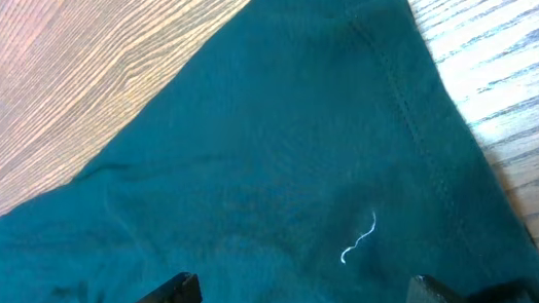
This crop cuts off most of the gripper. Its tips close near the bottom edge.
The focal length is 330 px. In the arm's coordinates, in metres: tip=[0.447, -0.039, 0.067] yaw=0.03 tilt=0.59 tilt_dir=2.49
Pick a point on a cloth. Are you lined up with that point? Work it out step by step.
Cloth: pixel (301, 138)
Where the gripper would land: (374, 231)
Offset right in the image ≈ -0.041 m
Offset up in the image ≈ 0.045 m
Image right, in the arm's axes = (cos(yaw), sin(yaw)) = (cos(0.03), sin(0.03)) = (1.000, 0.030)
Image up, in the arm's axes = (-sin(yaw), cos(yaw)) = (-0.030, 1.000)
Move = offset right × image right + offset up × image up = -0.041 × (1.000, 0.030) + 0.045 × (-0.030, 1.000) = (-0.042, 0.044) m
New position = tip + move = (0.447, -0.039) + (-0.042, 0.044) = (0.405, 0.005) m
Distance to move = √((-0.042)² + 0.044²) = 0.061 m
Lined up (within 0.02 m)? 0.061 ≥ 0.02, so no
